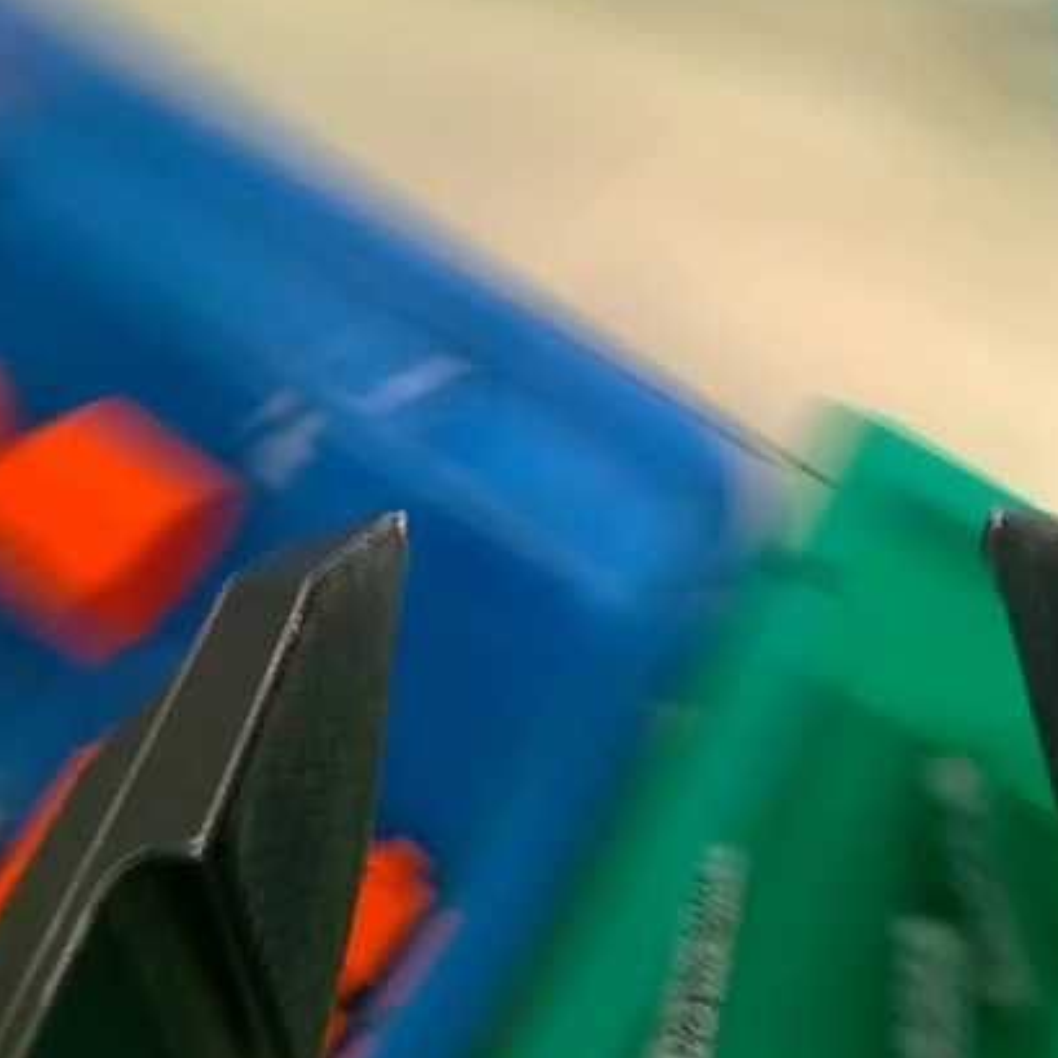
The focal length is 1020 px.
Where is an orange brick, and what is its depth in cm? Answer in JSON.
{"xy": [102, 518], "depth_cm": 19.0}
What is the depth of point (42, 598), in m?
0.19
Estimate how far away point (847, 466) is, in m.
0.17
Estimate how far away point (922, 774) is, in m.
0.20
